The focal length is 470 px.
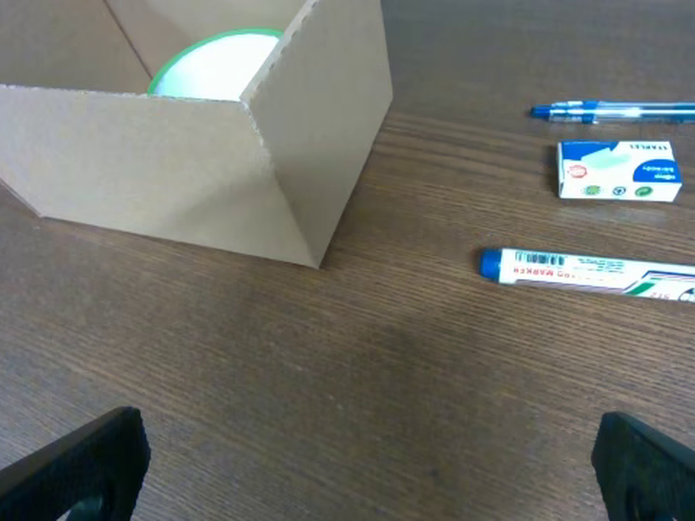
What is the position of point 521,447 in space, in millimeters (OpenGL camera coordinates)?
(67, -72, -175)

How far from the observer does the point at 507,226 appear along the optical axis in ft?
0.758

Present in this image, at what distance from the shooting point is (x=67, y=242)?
286 mm

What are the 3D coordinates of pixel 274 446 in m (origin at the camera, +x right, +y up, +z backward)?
(-0.030, -0.077, -0.195)

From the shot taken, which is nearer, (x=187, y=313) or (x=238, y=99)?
(x=238, y=99)

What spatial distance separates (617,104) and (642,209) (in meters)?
0.066

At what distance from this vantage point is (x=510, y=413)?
18.3cm

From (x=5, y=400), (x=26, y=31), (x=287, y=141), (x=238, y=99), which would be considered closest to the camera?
(x=238, y=99)

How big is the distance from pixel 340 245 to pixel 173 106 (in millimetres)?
108

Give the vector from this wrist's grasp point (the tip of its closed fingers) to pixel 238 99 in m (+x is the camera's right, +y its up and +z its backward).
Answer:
(-0.040, 0.087, -0.059)

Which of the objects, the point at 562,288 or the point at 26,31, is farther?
the point at 26,31

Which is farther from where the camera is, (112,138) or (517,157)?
(517,157)

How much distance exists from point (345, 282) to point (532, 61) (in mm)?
196

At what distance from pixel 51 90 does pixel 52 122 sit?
0.024 m

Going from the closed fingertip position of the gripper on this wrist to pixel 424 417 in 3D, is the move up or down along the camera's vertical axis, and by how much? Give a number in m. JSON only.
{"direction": "down", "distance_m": 0.029}

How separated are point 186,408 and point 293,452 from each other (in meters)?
0.055

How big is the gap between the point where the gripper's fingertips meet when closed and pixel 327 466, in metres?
0.104

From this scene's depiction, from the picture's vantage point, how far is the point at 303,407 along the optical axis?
20.2 centimetres

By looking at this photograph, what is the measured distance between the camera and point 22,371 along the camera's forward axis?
242mm

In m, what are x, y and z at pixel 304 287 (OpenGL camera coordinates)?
(-0.021, -0.013, -0.236)

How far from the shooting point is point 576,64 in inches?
11.27

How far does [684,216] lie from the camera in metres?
0.214

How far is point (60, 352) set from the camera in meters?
0.243

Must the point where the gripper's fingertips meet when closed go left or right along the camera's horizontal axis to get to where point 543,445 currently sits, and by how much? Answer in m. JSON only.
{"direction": "right", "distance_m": 0.070}

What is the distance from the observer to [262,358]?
21.9 centimetres

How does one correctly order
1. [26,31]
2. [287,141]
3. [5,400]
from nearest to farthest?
[287,141]
[5,400]
[26,31]

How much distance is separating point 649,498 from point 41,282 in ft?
0.980
